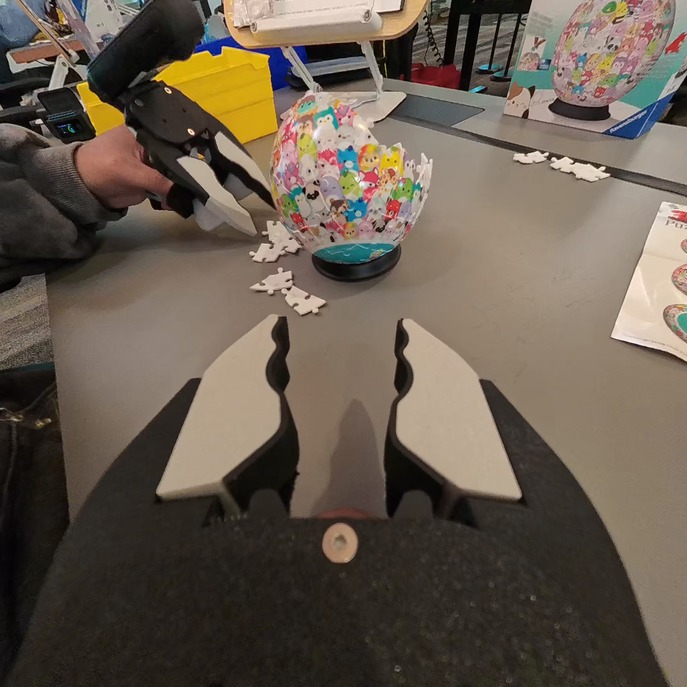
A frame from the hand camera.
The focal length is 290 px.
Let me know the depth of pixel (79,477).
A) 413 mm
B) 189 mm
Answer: B) 189 mm
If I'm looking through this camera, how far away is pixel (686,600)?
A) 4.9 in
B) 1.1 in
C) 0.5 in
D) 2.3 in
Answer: A) 4.9 in
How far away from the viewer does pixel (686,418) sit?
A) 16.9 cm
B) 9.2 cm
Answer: A) 16.9 cm
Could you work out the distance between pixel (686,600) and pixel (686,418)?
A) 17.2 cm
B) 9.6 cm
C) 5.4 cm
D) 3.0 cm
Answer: B) 9.6 cm
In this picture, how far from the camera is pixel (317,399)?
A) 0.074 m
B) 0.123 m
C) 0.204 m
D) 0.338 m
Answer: C) 0.204 m
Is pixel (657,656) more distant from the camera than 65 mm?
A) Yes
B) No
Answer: A) Yes
